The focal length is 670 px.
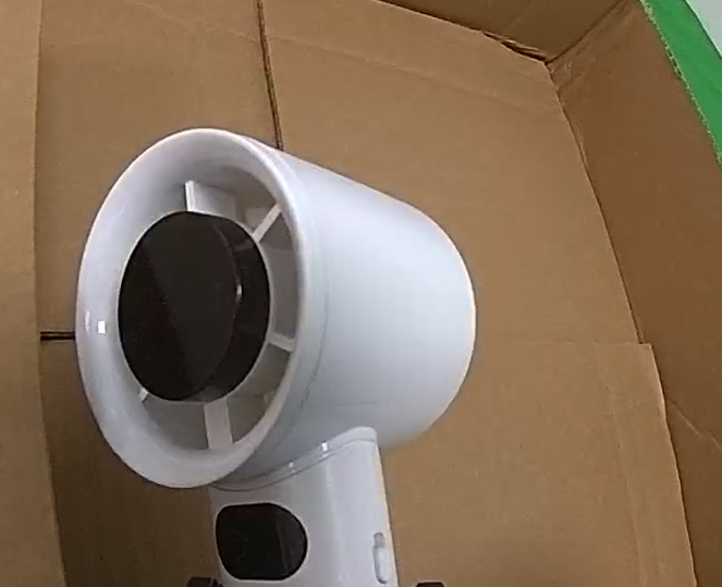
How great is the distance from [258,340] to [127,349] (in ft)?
0.079

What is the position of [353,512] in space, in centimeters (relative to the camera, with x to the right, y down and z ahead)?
(-0.1, 3.3, 9.8)

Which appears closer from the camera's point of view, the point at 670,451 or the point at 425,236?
the point at 425,236

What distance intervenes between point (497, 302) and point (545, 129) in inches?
4.81

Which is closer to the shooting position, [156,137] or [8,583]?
[8,583]

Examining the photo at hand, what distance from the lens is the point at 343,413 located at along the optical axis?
0.096 meters

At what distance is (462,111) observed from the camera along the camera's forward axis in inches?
11.61

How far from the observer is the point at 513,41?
343 millimetres

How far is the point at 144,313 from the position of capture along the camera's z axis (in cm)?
9.9

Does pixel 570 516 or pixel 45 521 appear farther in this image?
pixel 570 516

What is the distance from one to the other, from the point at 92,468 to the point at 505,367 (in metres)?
0.150

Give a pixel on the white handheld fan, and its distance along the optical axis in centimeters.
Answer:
[277, 322], 9.2 centimeters

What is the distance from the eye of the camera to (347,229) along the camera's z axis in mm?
96

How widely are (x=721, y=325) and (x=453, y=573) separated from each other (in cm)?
15.7

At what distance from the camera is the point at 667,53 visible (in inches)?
11.26

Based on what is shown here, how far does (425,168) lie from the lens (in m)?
0.264

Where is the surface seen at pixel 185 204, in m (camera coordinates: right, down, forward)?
(-0.028, -0.015, 0.106)

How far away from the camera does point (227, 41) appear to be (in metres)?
0.245
